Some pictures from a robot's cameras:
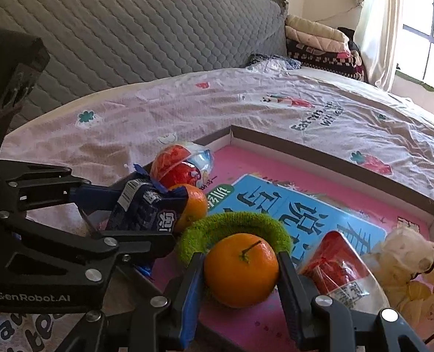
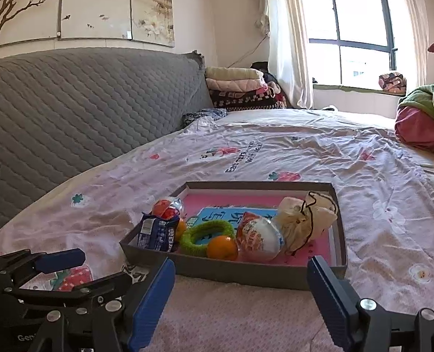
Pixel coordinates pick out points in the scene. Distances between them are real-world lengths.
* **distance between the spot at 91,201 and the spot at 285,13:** 2861 millimetres.
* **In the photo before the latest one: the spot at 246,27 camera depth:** 1112 millimetres.
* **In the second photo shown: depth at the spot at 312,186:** 398 millimetres.
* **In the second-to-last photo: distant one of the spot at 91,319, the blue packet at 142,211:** The blue packet at 142,211.
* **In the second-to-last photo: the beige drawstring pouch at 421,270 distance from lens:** 83 millimetres.
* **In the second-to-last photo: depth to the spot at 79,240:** 89 millimetres.
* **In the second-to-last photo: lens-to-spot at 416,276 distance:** 85 millimetres.
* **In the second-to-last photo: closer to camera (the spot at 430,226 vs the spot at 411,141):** The spot at 430,226.
